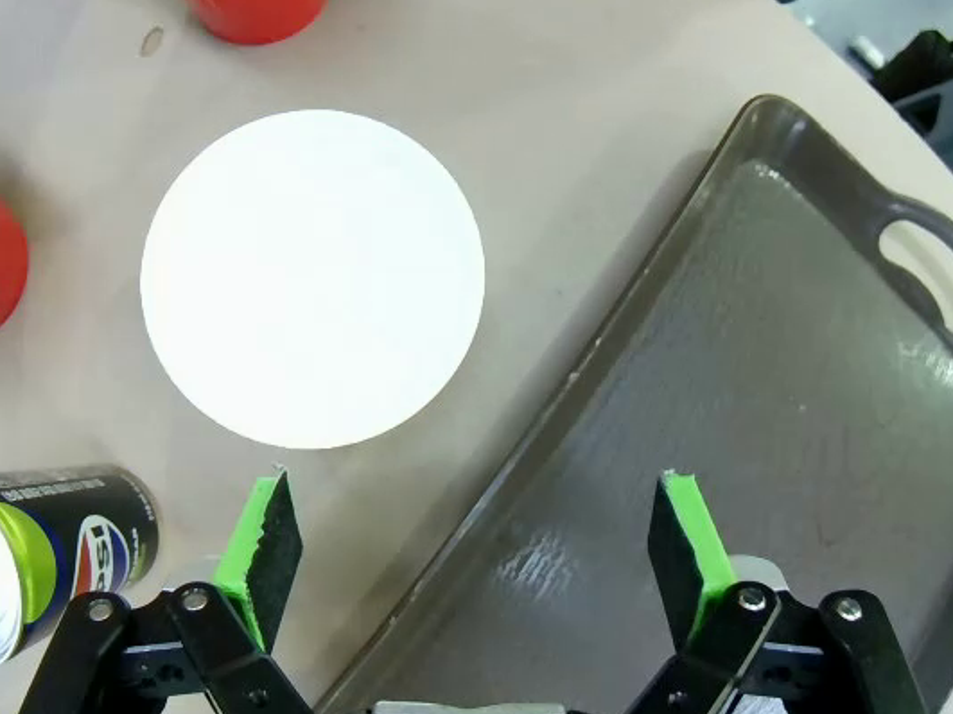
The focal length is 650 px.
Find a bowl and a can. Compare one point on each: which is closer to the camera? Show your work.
Bowl: at (313, 278), depth ≈ 20.4 cm
Can: at (9, 555), depth ≈ 12.0 cm
Depths: 12.0 < 20.4
Closer to the camera: can
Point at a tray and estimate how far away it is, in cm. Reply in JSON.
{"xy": [817, 404], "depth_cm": 26.8}
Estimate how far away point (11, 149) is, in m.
0.241
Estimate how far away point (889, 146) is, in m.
0.302
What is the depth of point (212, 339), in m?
0.195
